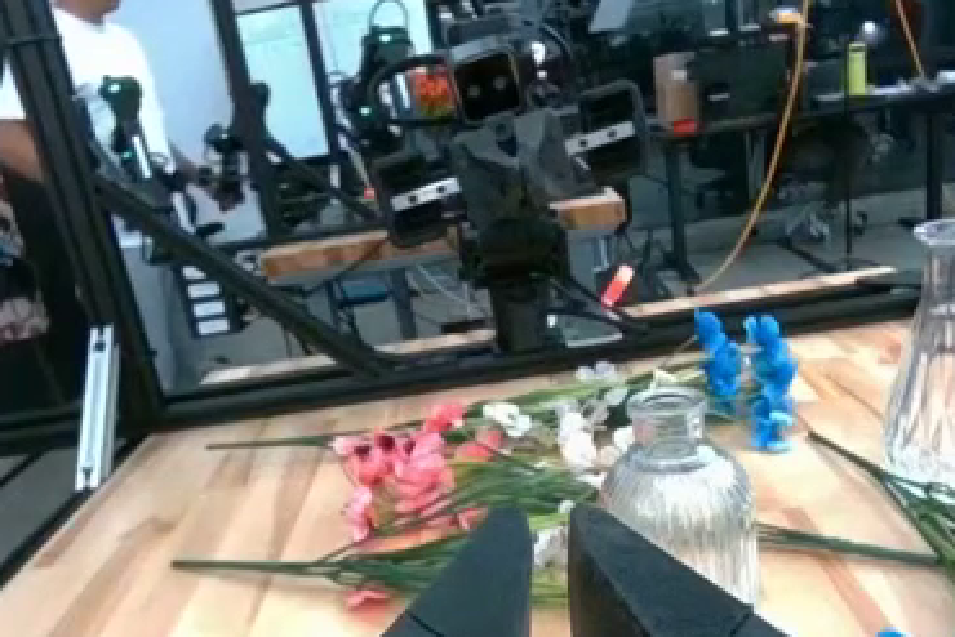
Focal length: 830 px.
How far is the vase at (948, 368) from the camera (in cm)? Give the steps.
Real size ≈ 12.6 cm
Opposite edges: (948, 220), (948, 486)
Size in pixels = 486 - 220 = 266 px
Depth = focal length * real size / size in pixels = 830 * 12.6 / 266 = 39.3 cm
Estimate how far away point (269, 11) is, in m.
1.319
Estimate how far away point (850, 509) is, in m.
0.403
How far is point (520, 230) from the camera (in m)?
0.550
